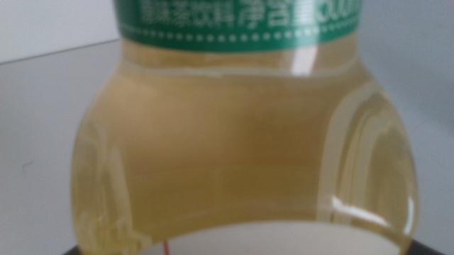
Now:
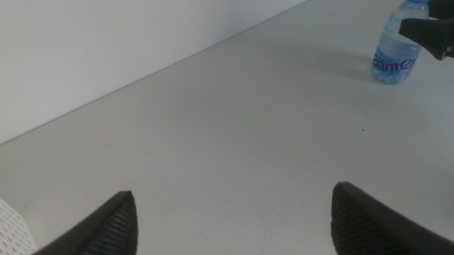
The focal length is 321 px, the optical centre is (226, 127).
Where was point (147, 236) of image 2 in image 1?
out of view
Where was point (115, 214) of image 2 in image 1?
on the gripper
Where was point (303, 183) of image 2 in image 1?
out of view
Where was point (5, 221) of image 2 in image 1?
out of view
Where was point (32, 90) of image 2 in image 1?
out of view
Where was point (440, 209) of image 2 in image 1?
out of view
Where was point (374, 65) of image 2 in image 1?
out of view
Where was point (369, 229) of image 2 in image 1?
on the gripper
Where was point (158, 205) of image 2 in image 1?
out of view
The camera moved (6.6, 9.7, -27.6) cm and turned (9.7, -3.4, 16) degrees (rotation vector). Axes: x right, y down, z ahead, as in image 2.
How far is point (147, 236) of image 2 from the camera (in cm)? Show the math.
In image 1: out of view, so can't triangulate
Estimated depth ≈ 44.0 cm
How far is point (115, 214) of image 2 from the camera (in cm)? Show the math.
In image 1: it moves with the camera, so can't triangulate
Estimated depth ≈ 9.8 cm
